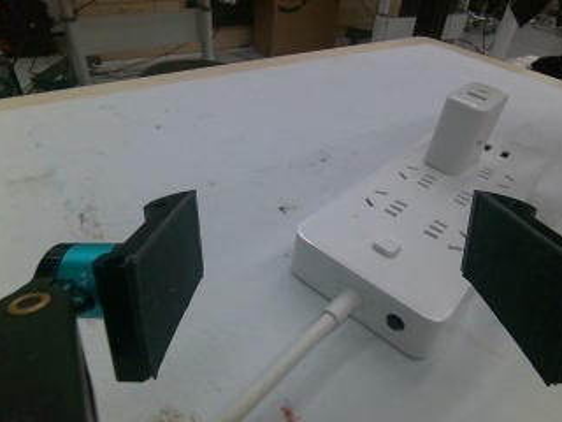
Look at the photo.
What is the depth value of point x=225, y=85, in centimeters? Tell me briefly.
The distance between the lens and point x=225, y=85 is 43.0 cm.
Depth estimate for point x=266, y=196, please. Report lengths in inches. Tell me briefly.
Measured from the camera, point x=266, y=196 is 10.7 in away.
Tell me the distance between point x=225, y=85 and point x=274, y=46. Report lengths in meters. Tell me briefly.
From point x=225, y=85 to point x=274, y=46 it is 2.202 m.
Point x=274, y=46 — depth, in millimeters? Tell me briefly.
From the lens, point x=274, y=46 is about 2436 mm away.
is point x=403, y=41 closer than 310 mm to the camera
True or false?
False
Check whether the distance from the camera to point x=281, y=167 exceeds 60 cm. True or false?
False
